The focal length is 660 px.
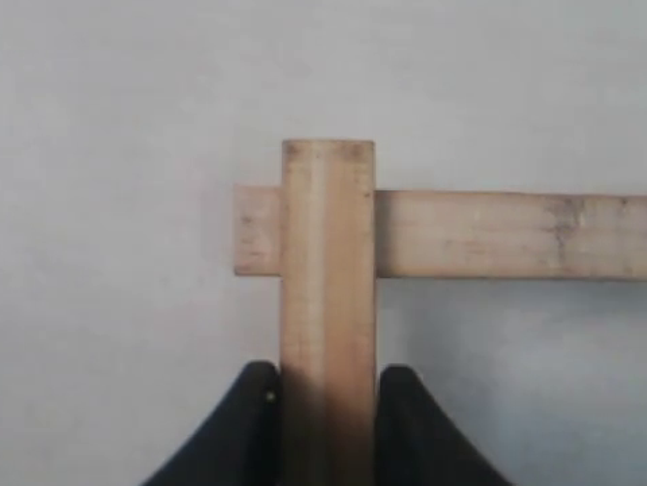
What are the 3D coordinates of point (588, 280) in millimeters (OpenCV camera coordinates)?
(46, 6, 115)

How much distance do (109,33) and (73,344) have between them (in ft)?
0.247

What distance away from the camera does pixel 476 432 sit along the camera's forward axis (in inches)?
6.44

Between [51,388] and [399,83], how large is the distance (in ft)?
0.365

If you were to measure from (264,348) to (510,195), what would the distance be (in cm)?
7.3

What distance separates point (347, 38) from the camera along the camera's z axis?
0.546ft

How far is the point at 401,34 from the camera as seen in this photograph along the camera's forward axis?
16.7cm

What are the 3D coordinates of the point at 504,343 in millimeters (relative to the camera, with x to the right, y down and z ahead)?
(45, 25, 165)

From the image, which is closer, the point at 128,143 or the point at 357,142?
the point at 357,142

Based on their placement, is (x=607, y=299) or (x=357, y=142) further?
(x=607, y=299)

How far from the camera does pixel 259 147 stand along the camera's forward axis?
0.163 metres

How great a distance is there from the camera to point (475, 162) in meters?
0.167

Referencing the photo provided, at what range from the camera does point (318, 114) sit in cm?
16.5

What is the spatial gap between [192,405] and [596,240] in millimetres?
98

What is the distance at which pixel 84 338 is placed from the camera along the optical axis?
0.517 feet

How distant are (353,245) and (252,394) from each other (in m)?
0.028

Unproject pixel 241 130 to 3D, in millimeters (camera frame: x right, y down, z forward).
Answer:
(-20, -28, 163)

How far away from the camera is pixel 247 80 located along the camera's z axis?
164 millimetres

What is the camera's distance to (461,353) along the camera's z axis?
164mm

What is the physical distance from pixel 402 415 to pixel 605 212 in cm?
5.3
